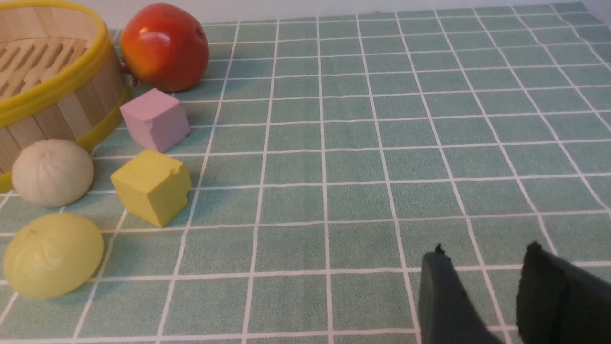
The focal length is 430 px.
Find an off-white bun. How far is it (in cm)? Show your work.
Location: (52, 173)
Edges: (52, 139), (52, 207)
Size in pixels = 207 - 139 = 68 px
True size ≈ 4.8 cm
Depth = focal length * true size / size in pixels = 430 * 4.8 / 68 = 30.4 cm
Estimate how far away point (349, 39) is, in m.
0.487
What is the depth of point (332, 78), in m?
0.430
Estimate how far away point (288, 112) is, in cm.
39.0
